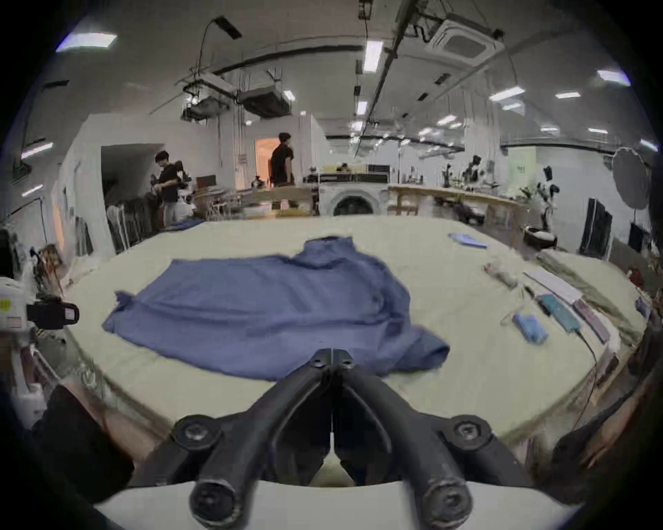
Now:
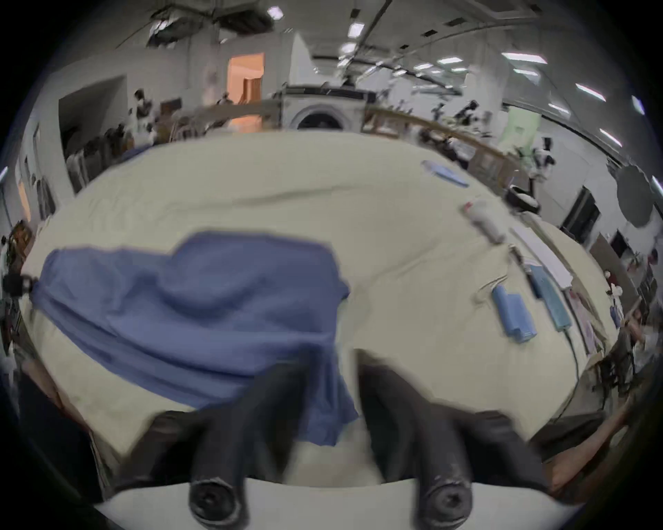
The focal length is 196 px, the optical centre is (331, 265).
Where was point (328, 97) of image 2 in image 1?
[358, 182]
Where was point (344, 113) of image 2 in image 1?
[372, 195]
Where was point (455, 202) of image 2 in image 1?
[478, 264]
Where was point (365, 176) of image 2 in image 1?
[412, 256]
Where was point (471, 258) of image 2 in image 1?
[494, 300]
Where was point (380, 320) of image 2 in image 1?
[450, 341]
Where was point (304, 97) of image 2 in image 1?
[337, 185]
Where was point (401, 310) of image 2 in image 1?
[459, 334]
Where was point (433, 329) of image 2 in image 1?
[479, 342]
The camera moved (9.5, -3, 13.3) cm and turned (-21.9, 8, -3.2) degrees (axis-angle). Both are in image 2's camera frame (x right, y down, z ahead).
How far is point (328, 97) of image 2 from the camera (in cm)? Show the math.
In image 1: (358, 182)
Lens distortion: too large to triangulate
Depth ~ 102.3 cm
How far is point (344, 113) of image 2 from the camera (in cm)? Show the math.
In image 1: (372, 195)
Lens distortion: too large to triangulate
Depth ~ 111.9 cm
